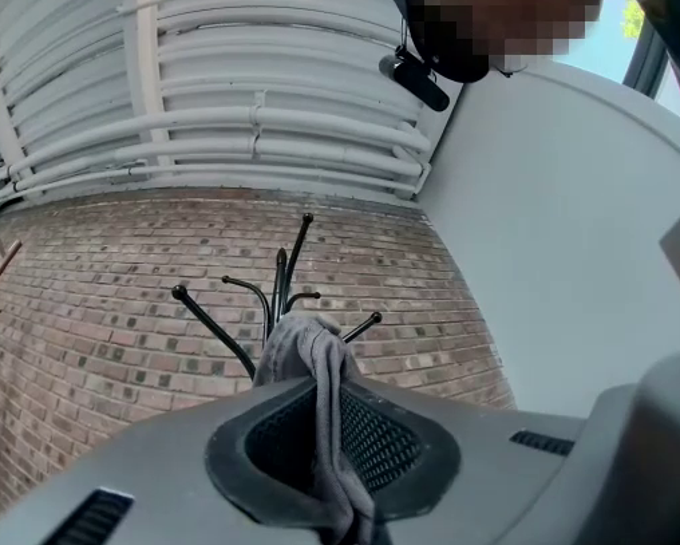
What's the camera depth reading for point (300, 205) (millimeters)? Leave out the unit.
1123

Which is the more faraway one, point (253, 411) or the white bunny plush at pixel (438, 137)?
not in this picture

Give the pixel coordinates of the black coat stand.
(280, 279)

